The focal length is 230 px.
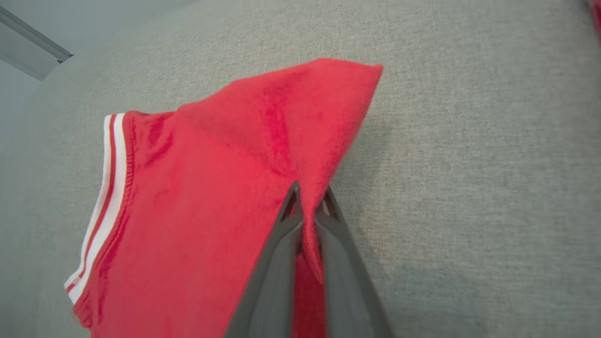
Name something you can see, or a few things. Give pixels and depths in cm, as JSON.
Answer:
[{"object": "red cloth", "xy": [226, 188], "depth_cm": 14.6}]

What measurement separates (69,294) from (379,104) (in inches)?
10.81

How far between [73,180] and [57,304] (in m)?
0.119

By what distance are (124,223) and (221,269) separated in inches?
3.94

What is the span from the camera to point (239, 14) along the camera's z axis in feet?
0.822

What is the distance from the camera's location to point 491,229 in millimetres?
113

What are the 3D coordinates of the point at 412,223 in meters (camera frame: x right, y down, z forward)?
(0.060, 0.030, 0.125)

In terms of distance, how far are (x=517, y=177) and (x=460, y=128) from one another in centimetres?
3.7

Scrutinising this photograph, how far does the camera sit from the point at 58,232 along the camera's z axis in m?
0.218

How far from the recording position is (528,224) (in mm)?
109

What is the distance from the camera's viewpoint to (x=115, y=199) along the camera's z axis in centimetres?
17.9

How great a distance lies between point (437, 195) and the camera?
0.125 metres

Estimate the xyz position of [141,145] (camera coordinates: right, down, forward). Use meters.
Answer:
(-0.130, -0.018, 0.186)

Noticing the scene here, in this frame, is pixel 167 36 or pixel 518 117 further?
pixel 167 36

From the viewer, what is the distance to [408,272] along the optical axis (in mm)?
118

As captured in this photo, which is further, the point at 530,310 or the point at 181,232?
the point at 181,232

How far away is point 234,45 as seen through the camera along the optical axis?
22.6 cm

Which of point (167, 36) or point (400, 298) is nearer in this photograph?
point (400, 298)
